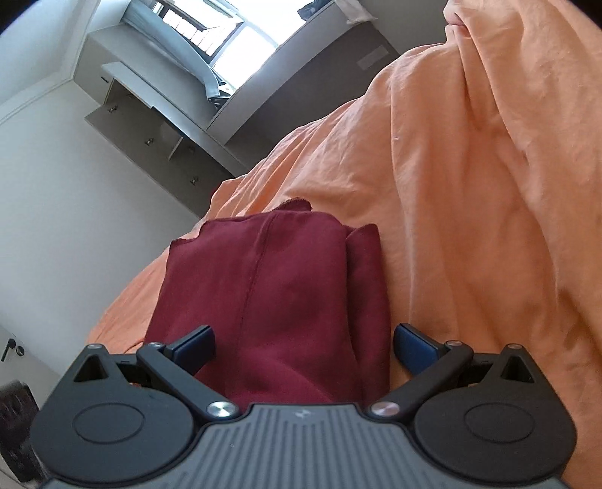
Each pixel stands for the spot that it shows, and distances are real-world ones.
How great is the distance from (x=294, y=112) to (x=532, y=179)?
2.35 meters

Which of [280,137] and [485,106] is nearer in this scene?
[485,106]

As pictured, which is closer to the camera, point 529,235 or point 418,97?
point 529,235

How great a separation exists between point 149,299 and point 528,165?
0.99 m

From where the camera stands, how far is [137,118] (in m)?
1.95

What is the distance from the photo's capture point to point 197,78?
6.043 feet

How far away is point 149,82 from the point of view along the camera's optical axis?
5.112 ft

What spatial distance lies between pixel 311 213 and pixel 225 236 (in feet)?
0.27

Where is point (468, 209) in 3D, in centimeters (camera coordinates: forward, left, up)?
(15.2, -10.3, 3.3)

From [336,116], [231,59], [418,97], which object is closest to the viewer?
[418,97]

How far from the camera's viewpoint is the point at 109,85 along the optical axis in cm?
157.0

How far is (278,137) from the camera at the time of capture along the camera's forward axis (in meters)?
2.32

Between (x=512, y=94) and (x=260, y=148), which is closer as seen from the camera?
(x=512, y=94)

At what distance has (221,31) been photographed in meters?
1.73

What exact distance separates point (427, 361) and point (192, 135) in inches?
80.21

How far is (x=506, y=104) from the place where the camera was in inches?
5.16

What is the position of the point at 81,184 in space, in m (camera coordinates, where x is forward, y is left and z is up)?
(1.523, 1.664, 0.571)

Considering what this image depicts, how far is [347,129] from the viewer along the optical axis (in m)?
0.30

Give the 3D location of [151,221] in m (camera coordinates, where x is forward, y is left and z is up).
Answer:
(1.903, 1.175, 0.307)

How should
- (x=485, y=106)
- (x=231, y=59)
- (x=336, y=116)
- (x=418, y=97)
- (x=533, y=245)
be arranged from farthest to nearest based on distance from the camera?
(x=231, y=59)
(x=336, y=116)
(x=418, y=97)
(x=485, y=106)
(x=533, y=245)

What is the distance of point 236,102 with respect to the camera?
5.394 feet

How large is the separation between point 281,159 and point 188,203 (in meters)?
1.87

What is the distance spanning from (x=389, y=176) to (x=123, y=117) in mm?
2655
